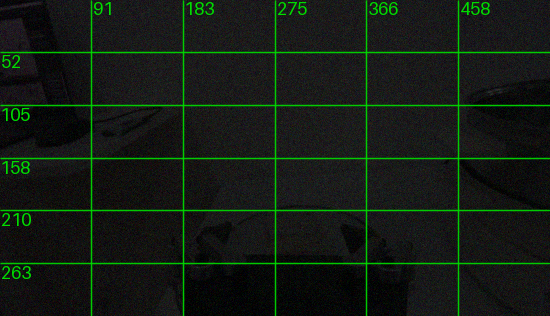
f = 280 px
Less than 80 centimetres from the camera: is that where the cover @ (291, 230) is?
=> Yes.
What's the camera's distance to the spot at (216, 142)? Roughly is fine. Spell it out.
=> Sixty-nine centimetres.
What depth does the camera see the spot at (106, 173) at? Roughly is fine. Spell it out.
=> Seventy-six centimetres.
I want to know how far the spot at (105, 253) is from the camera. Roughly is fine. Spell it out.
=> Eighty-seven centimetres.
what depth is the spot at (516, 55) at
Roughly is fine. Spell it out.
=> Fifty-five centimetres.
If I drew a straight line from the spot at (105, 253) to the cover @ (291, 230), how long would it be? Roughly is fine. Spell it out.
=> Seventy-three centimetres.
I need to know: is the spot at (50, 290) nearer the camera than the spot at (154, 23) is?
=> No.
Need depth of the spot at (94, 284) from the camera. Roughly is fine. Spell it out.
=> Ninety-three centimetres.
